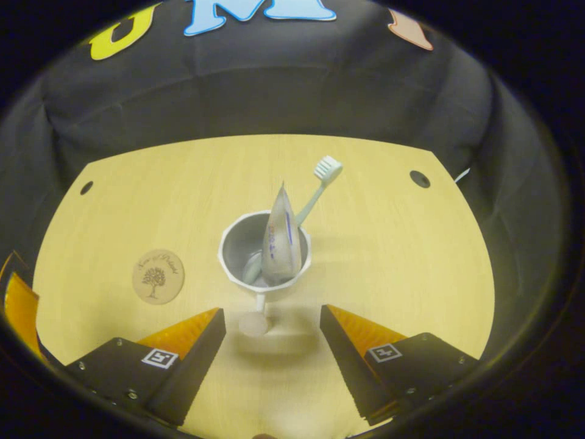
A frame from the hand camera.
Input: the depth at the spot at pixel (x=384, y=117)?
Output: I'd estimate 0.405 m.
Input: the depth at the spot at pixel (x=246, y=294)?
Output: I'd estimate 0.218 m.
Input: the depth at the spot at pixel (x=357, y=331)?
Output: I'd estimate 0.099 m.
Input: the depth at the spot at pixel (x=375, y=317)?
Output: I'd estimate 0.203 m.
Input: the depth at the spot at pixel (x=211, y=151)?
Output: I'd estimate 0.383 m.
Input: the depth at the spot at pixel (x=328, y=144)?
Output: I'd estimate 0.408 m.
